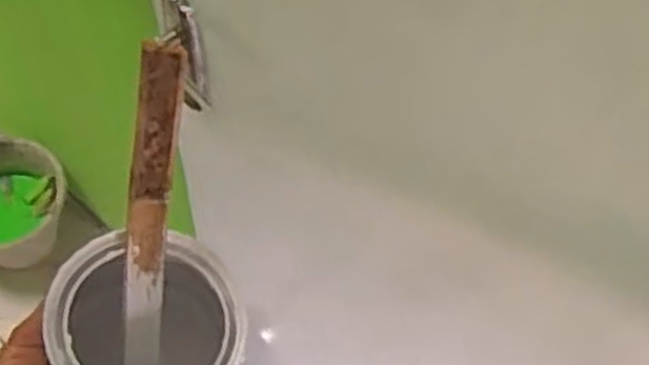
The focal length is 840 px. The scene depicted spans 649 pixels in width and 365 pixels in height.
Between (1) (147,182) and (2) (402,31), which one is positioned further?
(2) (402,31)

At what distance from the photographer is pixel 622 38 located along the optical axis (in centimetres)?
43.8

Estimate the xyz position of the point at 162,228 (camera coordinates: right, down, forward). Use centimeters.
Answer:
(-8.7, 2.5, 44.9)

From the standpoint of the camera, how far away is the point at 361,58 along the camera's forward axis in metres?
0.68

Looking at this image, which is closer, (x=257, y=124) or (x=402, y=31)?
(x=402, y=31)

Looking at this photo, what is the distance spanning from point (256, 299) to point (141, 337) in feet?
3.03

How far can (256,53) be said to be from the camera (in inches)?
31.12

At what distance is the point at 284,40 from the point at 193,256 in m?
0.35

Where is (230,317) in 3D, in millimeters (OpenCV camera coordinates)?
(-52, 75, 459)

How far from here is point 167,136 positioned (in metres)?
0.42

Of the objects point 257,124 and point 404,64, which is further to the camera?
point 257,124

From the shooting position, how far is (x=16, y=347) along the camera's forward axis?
20.28 inches

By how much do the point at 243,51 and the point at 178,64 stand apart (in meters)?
0.39

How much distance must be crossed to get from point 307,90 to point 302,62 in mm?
25

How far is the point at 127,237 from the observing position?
45.5 cm

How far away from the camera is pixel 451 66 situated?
1.808 ft

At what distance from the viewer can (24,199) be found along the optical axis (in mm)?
1722

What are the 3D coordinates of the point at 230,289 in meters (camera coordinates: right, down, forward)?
(-0.053, 0.060, 0.467)

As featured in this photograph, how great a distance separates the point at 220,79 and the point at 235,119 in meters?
0.04

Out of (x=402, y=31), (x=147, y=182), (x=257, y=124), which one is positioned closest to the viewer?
(x=147, y=182)

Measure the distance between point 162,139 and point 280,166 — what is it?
41.4 centimetres

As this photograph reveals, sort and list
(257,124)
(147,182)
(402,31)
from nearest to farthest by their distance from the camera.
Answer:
(147,182)
(402,31)
(257,124)

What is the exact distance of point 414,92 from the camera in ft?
1.99
